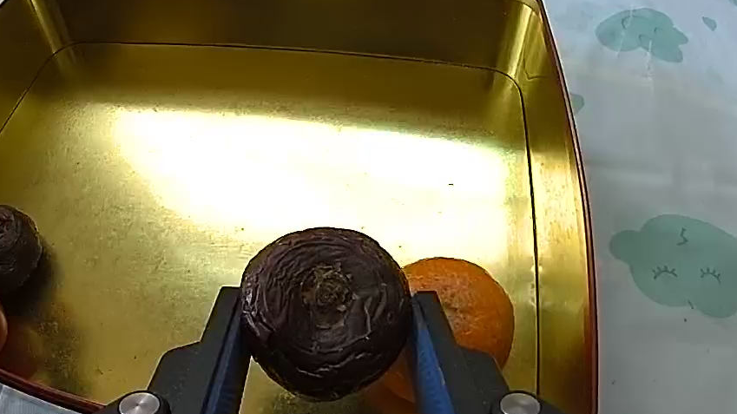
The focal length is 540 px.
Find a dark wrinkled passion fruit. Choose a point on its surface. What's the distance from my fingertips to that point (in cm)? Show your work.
Where the fingertips would meet: pixel (331, 317), depth ≈ 12.9 cm
Dark wrinkled passion fruit: pixel (326, 299), depth ≈ 10.6 cm
Ahead = object depth − fingertip depth = 10.6 − 12.9 = -2.3 cm
Right of the fingertips ≈ -0.1 cm
Down from the fingertips ≈ -1.0 cm
Total distance = √(ahead² + right² + down²) = √((-2.3)² + (-0.1)² + (-1.0)²) = 2.5 cm
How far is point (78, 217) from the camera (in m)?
0.192
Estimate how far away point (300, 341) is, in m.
0.102
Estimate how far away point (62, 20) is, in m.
0.242
